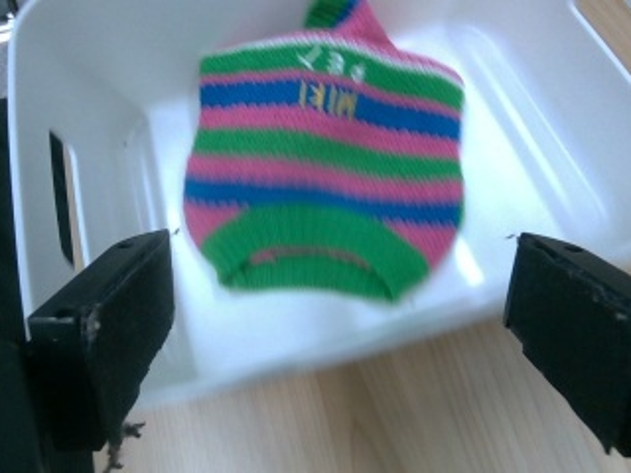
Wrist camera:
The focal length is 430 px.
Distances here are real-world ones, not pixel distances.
Prompt: For the log: distance between the spot at (450, 336) and the spot at (531, 227)?
Response: 7.8 centimeters.

Prompt: Looking at this photo, what's the depth of the ribbed green cuff at (304, 253)?
Response: 23.4 centimeters.

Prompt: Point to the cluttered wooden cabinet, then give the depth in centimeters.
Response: The camera can't see the cluttered wooden cabinet from here.

Prompt: Estimate the distance from the camera to the spot at (519, 58).
Response: 27.5 centimeters.

